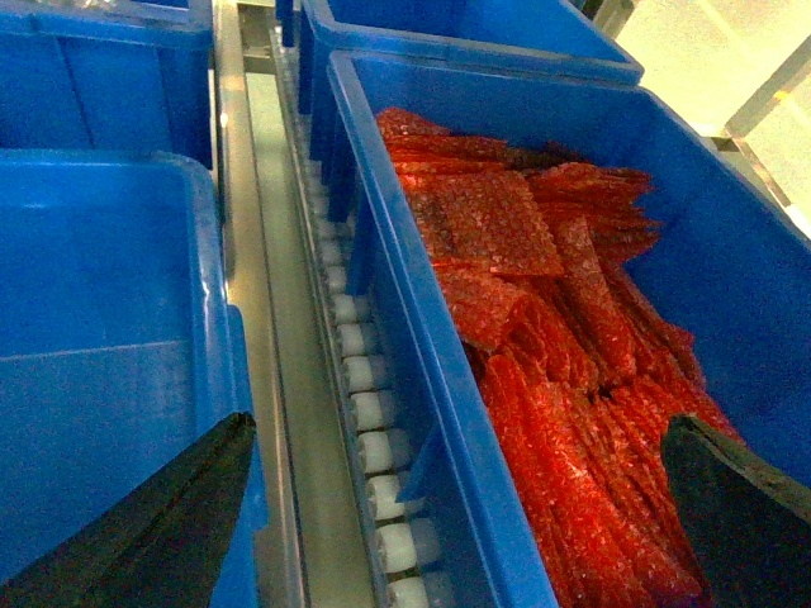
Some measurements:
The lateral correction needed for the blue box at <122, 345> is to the left.
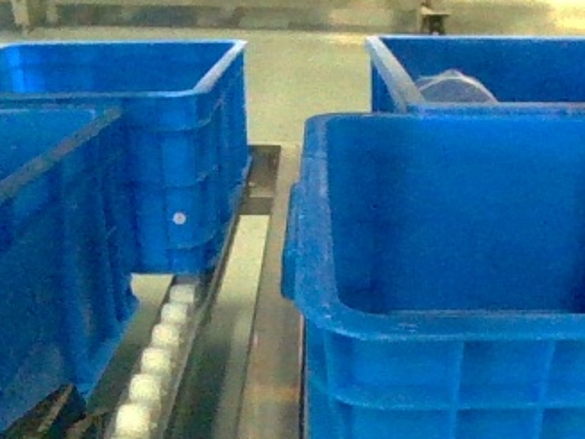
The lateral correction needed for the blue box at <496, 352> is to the right.
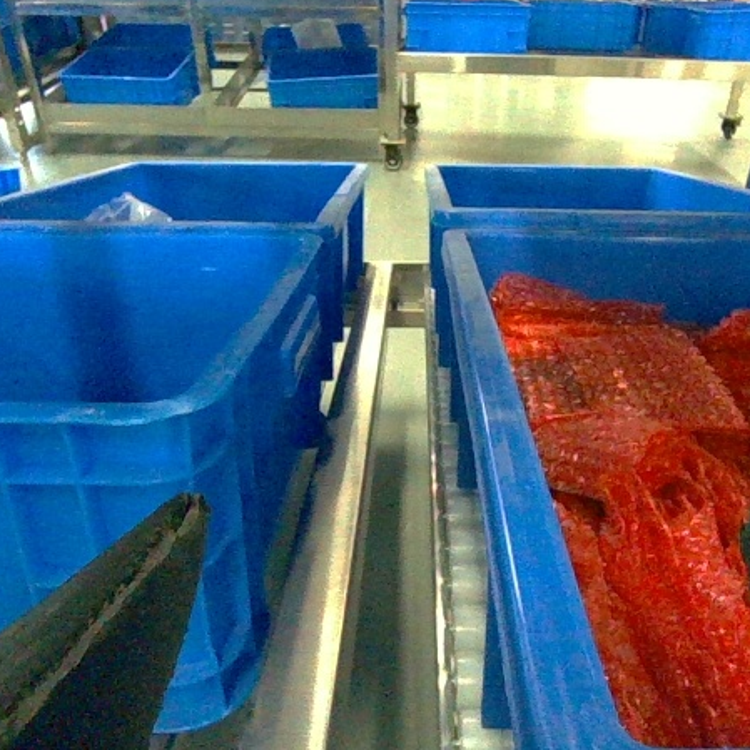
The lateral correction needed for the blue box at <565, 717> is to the right.
